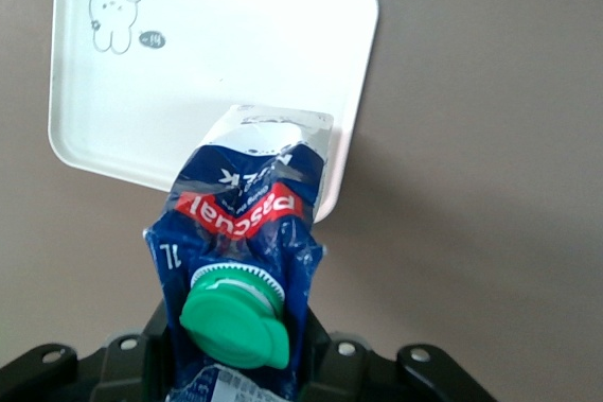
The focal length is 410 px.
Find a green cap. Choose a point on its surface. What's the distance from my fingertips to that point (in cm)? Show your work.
Where the fingertips would meet: at (239, 313), depth ≈ 16.4 cm
Green cap: at (232, 311), depth ≈ 11.7 cm
Forward = object depth − fingertip depth = 11.7 − 16.4 = -4.7 cm
Right of the fingertips ≈ 0.1 cm
Down from the fingertips ≈ -1.7 cm
Total distance = √(forward² + right² + down²) = √((-4.7)² + 0.1² + (-1.7)²) = 5.0 cm
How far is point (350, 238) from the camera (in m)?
0.377
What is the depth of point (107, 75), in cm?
40.9
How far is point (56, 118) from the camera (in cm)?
43.0
